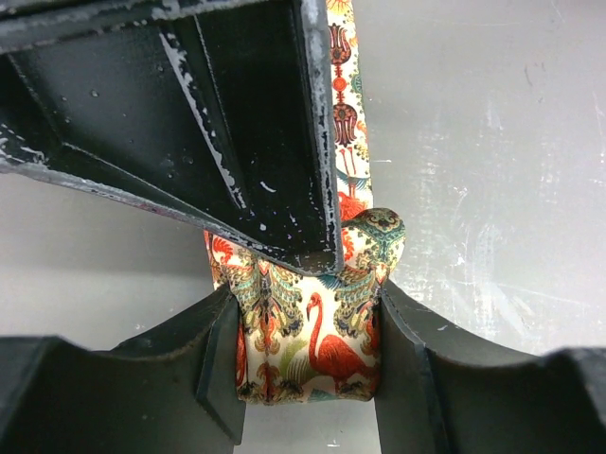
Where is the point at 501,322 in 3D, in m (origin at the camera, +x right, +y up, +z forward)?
(0.083, -0.040, 0.157)

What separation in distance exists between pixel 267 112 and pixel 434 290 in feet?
0.38

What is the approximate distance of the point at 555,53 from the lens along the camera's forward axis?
16.2 cm

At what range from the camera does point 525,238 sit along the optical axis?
0.521 feet

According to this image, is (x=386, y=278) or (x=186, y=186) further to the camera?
(x=386, y=278)

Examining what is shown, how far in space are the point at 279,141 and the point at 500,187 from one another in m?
0.12

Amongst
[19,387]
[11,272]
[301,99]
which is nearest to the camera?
[19,387]

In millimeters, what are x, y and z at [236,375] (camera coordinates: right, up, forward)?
(-21, -43, 106)

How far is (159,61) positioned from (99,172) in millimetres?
27

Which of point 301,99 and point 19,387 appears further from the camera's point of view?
point 301,99

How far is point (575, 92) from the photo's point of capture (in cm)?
16.2

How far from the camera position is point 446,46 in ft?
0.53

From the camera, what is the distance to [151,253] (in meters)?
0.15

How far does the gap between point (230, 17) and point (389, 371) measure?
0.09 meters

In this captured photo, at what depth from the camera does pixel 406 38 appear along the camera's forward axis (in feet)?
0.53

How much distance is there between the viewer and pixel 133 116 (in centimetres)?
7.2

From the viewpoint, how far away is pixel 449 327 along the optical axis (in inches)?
3.38
